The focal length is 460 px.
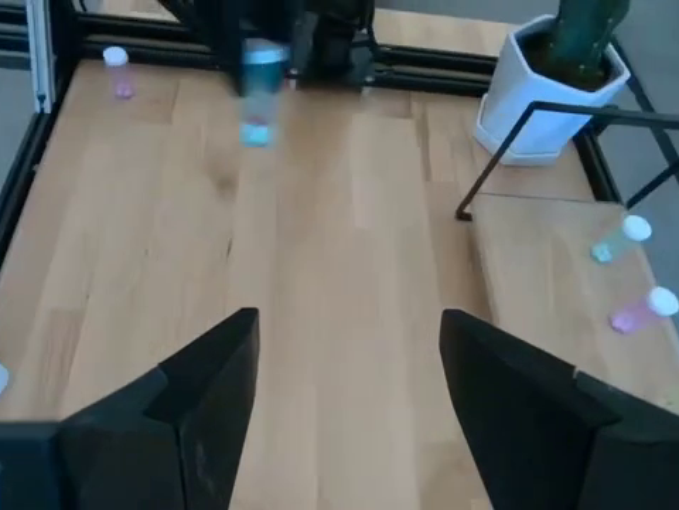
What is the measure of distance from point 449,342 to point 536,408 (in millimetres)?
32

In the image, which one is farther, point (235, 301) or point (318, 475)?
point (235, 301)

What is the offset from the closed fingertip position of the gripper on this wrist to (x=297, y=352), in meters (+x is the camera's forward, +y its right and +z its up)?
(0.357, -0.045, -0.081)

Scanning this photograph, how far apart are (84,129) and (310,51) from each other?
0.323 meters

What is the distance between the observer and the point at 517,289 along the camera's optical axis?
0.497 metres

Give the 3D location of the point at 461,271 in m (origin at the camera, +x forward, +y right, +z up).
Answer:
(0.549, 0.142, -0.019)

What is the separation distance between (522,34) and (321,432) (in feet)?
1.701

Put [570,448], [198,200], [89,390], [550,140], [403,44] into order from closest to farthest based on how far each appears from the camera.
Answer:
[570,448], [89,390], [198,200], [550,140], [403,44]

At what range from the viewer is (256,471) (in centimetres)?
40.7

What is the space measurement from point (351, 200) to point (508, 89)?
23.4 cm

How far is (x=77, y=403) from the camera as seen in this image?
15.93 inches

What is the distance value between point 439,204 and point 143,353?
38.9cm

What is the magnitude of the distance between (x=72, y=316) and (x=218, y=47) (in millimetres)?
324

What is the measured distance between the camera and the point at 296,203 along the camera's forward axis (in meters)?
0.554

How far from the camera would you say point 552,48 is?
55.1 centimetres

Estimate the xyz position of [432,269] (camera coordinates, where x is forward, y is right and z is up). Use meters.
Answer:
(0.543, 0.107, -0.017)

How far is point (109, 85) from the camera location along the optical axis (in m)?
0.596

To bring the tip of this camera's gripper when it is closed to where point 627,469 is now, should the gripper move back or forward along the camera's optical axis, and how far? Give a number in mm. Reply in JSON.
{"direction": "back", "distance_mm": 55}

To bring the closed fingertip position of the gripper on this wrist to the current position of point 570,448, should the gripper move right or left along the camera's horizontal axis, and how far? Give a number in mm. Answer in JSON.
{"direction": "right", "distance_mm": 29}

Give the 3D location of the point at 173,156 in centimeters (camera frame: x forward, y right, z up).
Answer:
(55.6, -20.8, 12.3)

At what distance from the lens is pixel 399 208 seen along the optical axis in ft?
1.897

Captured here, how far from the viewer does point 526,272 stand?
0.509m

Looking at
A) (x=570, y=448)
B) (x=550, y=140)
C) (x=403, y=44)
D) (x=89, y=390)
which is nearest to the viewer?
(x=570, y=448)

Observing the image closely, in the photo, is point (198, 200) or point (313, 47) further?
point (313, 47)

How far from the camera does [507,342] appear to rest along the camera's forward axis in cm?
8.7

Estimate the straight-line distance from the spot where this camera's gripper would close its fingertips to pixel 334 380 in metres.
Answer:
0.366

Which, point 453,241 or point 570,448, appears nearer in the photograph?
point 570,448
